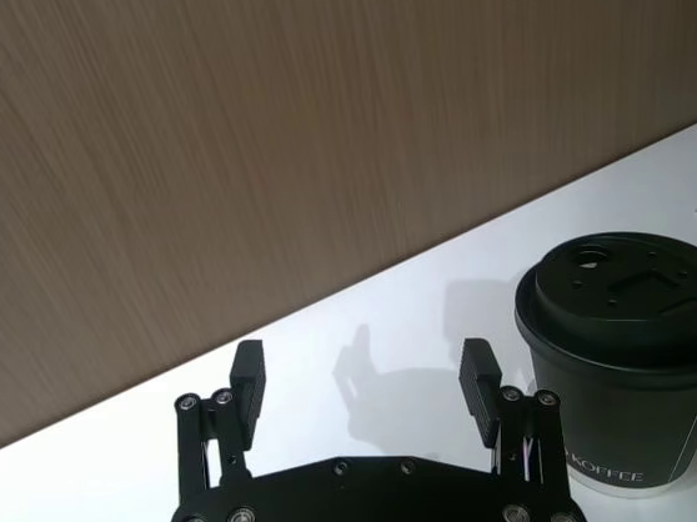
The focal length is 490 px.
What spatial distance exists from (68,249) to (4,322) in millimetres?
66

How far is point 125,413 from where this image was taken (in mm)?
356

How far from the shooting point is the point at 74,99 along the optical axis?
29.0 cm

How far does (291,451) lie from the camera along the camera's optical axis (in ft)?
0.976

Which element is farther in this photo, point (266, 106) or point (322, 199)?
point (322, 199)

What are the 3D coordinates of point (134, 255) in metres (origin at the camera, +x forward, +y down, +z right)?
(0.345, -0.004, -0.151)

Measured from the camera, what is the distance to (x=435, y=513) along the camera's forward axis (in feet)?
0.345

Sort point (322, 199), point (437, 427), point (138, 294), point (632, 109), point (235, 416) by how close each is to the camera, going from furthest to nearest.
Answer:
1. point (632, 109)
2. point (322, 199)
3. point (138, 294)
4. point (437, 427)
5. point (235, 416)

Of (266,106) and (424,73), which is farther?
(424,73)

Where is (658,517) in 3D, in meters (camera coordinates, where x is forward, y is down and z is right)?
(0.220, 0.115, 0.139)

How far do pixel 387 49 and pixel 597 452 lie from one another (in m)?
0.297

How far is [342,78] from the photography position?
0.360 metres

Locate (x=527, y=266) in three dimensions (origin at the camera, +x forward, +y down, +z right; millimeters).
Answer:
(399, 4, 146)

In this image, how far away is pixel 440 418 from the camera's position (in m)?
0.294

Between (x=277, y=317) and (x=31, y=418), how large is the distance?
0.196m

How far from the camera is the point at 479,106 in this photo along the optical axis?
16.72 inches

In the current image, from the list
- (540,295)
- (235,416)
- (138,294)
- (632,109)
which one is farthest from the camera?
(632,109)

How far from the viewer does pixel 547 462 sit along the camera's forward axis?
12.9 centimetres

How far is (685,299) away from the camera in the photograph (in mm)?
183

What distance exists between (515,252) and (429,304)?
0.095 meters

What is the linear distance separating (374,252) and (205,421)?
0.994 ft

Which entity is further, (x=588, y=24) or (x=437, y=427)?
(x=588, y=24)

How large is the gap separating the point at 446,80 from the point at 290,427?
0.292m
